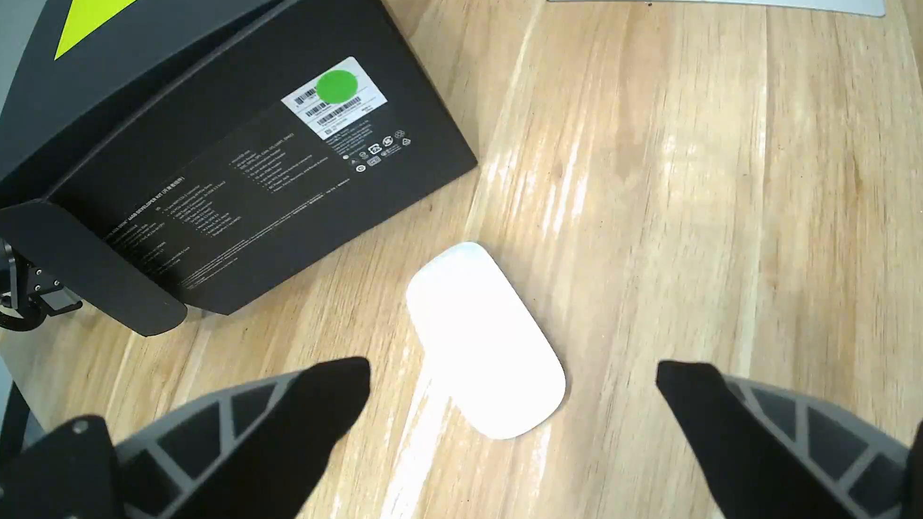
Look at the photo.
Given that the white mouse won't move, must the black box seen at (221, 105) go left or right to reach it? Right.
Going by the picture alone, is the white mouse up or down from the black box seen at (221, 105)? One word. Down.
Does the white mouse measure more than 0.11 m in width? No.
